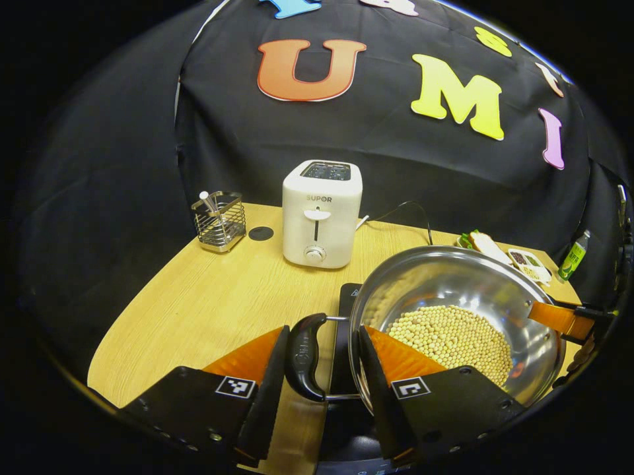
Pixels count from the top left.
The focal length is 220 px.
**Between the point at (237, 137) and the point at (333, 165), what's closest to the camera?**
the point at (333, 165)

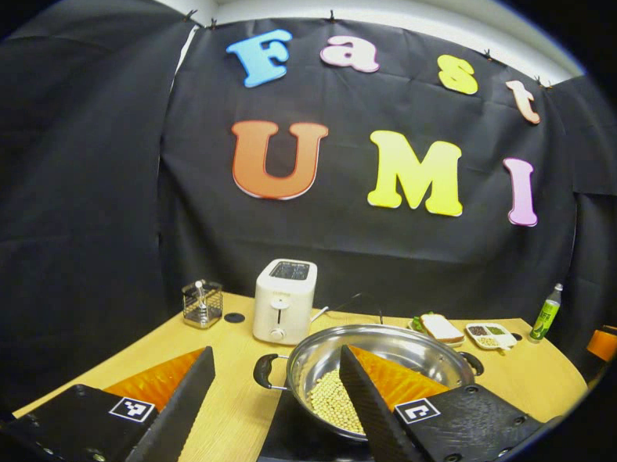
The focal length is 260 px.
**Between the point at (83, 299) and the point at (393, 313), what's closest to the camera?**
the point at (83, 299)

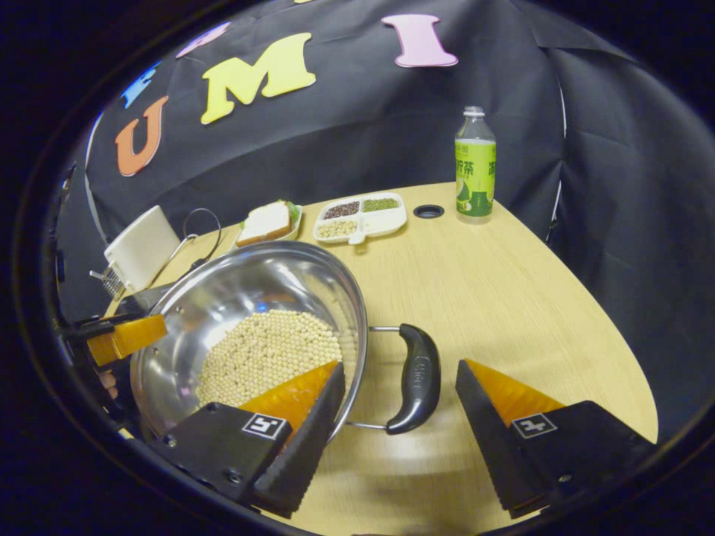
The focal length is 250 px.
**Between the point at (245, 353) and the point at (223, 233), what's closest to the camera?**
the point at (245, 353)

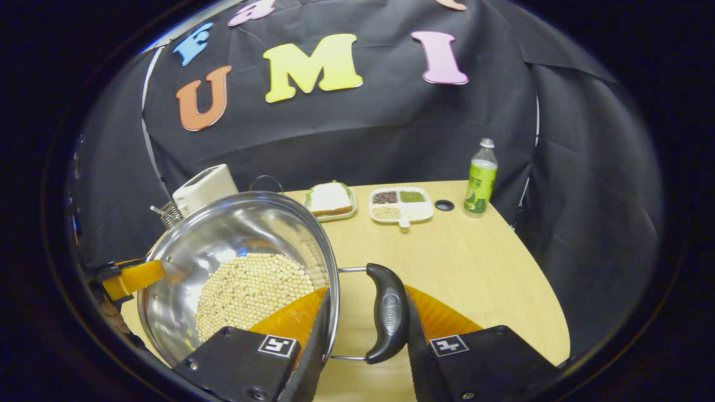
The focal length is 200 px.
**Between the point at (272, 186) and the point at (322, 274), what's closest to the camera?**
the point at (322, 274)

